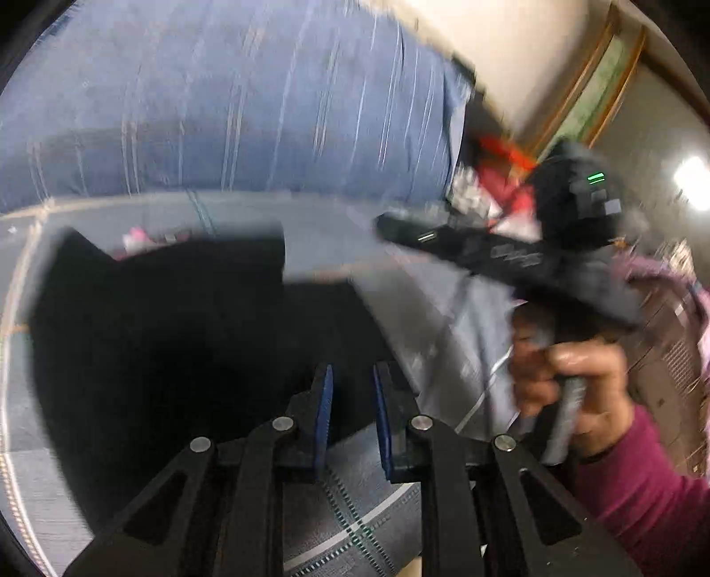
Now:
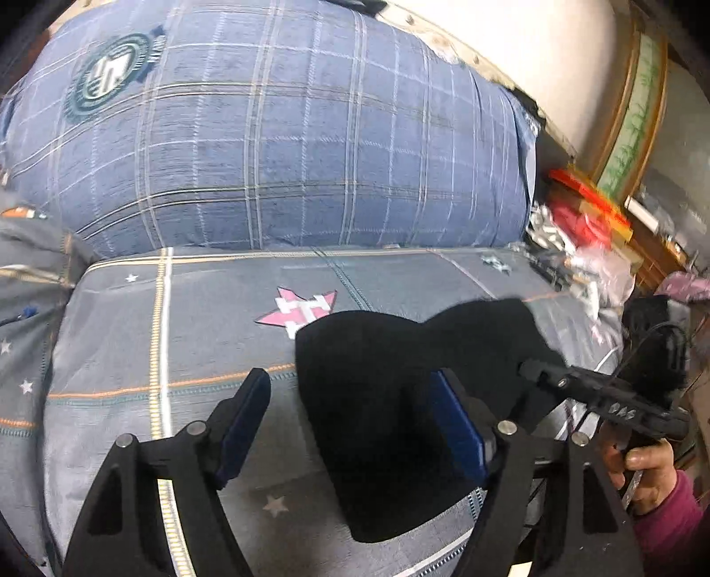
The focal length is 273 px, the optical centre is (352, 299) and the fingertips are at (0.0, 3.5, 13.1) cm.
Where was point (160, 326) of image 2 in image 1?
[20, 273]
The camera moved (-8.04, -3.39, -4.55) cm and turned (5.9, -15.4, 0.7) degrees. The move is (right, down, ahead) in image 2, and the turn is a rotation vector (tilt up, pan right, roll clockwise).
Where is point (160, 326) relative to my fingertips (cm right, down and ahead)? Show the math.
Match in image 1: (20, 273)
Lens distortion: too large to triangulate
Estimated depth ≈ 22.9 cm
Right of the camera ≈ -19.7 cm
Down from the camera ≈ 2.8 cm
Offset = (right, down, depth) - fingertips = (-19.7, 2.8, 22.9) - (0.0, 3.5, 13.1) = (-19.7, -0.7, 9.8) cm
Would the fingertips close on that exact spot? no
